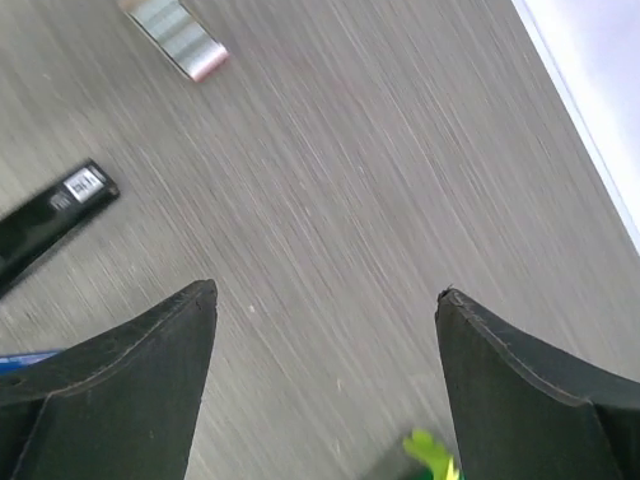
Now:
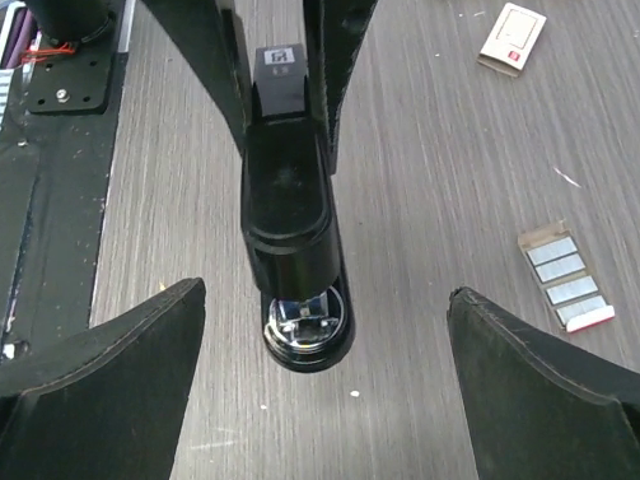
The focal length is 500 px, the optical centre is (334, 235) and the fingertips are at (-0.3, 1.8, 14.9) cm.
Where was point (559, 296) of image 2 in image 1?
[174, 48]
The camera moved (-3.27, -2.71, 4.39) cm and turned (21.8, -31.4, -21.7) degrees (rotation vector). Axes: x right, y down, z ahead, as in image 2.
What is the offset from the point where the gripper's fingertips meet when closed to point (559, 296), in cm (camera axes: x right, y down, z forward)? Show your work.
In image 1: (174, 48)
Lens distortion: small
With the camera's turn undone = (174, 48) rotated by (-21.8, 31.4, 21.7) degrees = (494, 255)
Disparity in x = 494 - 559 = -65 px
Pixels from centre = 494 - 334 = 160 px
Depth = (focal length × move right - pixels from centre × move ahead) / disparity = (500 × (-3.27) - 160 × 4.39) / (-65) = (-1635 - 702.4) / (-65) = -2337.4 / (-65) = 36.0 cm
Right of the camera = (x - centre x) × depth / focal length = (559 - 334) × 36.0 / 500 = 16.2 cm
Down from the camera = (y - centre y) × depth / focal length = (296 - 235) × 36.0 / 500 = 4.4 cm
From the fingertips = (right, down, depth) - fingertips = (16.2, 4.4, 36.0) - (-0.3, 1.8, 14.9) = (16.5, 2.6, 21.1) cm
If I closed now, would that point be between the fingertips? no
